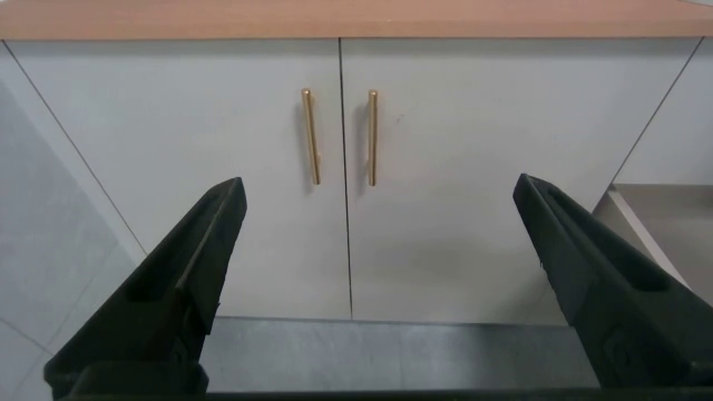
**For this image, determine the depth of the point at (47,94). I need it in centimetres. No need to be exact. Number only.**
47

**What's the camera's distance to the point at (49,265) (centimetres)? No need to be exact. Number only.**
54

**depth from camera for the point at (408,119)
I need it in centimetres. No need to be exact. Number only.**
48

**Quick one: depth of the point at (530,30) (centimetres)? No need to be exact. Number only.**
39

**Along the viewing direction, how far away is the point at (433,292) (centimetres)? No need to be exact. Number only.**
79

**Kindly provide the distance between the point at (47,94) and the point at (49,265). I need it in centimetres. No need to be exact. Number only.**
26

**Quick one: depth of the point at (289,117) (centimetres)? No need to be exact. Number only.**
48

**Tell me how far into the scene the point at (280,93) sits, measured from the camera. I need it in centimetres. No need to be exact. Number only.**
45

